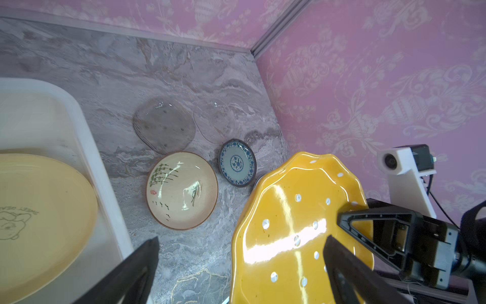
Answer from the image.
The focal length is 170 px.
Which is true of the pale yellow plate near (39, 215) compared with the dotted scalloped yellow plate near (294, 237): it is farther from the camera, or it is closer to the camera?
Farther.
Seen from the wrist camera, is moving the plastic bin near (78, 123) toward the dotted scalloped yellow plate near (294, 237) a move to the right or to the left?
Right.
When the pale yellow plate near (39, 215) is moved to the dotted scalloped yellow plate near (294, 237), does it go right or left in the photo?
Right.
